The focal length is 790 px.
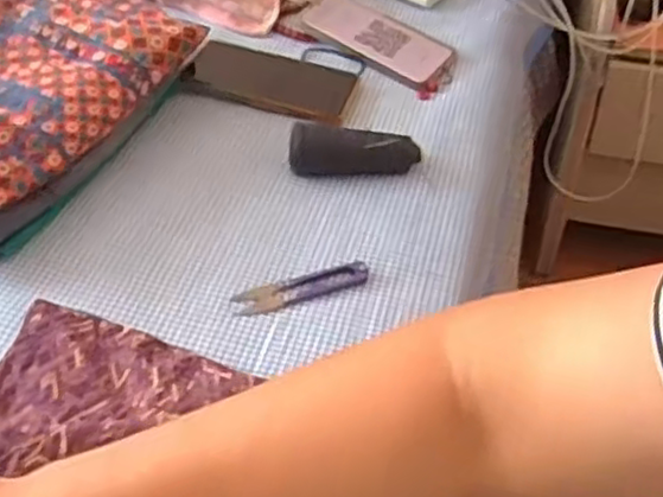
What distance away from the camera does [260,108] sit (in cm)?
73.1

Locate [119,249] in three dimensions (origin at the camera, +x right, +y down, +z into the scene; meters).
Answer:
(-0.161, -0.001, 0.592)

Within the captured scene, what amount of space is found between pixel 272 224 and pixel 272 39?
0.914ft

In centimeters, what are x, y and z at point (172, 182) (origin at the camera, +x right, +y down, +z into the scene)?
(-13.5, -5.8, 65.6)

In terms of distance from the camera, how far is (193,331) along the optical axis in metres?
0.547

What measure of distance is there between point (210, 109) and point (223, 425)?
0.419m

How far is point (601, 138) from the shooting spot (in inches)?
42.97

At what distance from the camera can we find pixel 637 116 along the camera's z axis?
1059mm

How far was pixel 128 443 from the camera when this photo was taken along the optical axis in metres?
0.387

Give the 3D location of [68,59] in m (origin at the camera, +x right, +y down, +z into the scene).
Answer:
(-0.223, -0.160, 0.644)

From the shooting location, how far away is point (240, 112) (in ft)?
2.380

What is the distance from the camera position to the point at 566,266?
126.6 cm

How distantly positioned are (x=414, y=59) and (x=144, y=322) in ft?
1.310

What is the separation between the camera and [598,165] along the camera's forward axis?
112.3cm

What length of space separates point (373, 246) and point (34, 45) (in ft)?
1.097

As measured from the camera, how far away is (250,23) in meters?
0.828
